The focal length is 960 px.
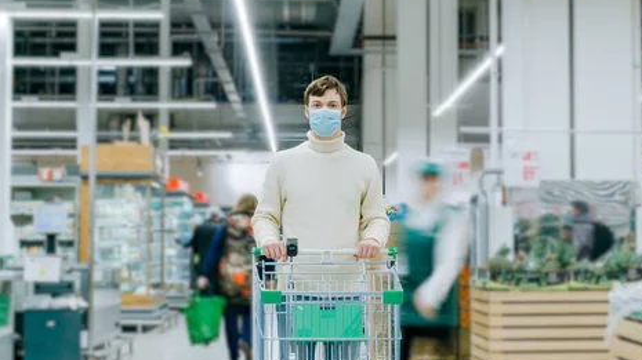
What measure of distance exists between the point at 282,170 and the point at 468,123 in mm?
26980

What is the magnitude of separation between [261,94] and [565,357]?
26.0 ft

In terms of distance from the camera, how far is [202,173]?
28.0m

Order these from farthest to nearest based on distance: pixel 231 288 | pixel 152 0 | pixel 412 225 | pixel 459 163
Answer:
pixel 152 0 > pixel 459 163 > pixel 231 288 > pixel 412 225

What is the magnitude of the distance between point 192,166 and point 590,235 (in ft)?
68.2

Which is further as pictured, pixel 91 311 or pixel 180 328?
pixel 180 328

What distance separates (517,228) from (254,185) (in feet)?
36.1

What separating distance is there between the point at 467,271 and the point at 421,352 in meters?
1.12

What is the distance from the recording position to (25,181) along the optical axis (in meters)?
16.2

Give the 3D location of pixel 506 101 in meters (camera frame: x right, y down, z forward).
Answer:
(2.44, -1.04, 12.63)

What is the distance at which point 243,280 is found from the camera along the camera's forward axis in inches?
77.8

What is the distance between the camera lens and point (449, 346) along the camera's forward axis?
10.5 m

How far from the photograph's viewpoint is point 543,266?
8965mm

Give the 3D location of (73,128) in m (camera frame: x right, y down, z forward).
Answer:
(-7.25, -1.50, 28.27)

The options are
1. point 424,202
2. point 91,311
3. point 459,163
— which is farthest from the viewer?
point 459,163

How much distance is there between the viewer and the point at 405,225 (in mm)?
1063

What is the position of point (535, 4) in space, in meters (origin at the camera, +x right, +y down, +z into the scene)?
(2.77, -2.27, 12.42)

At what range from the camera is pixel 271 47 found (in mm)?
21954

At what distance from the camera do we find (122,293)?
609 inches

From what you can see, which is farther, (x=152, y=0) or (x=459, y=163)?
(x=152, y=0)

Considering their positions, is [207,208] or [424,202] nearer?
[424,202]

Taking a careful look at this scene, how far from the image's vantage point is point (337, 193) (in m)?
0.58

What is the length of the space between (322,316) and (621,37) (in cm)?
1225
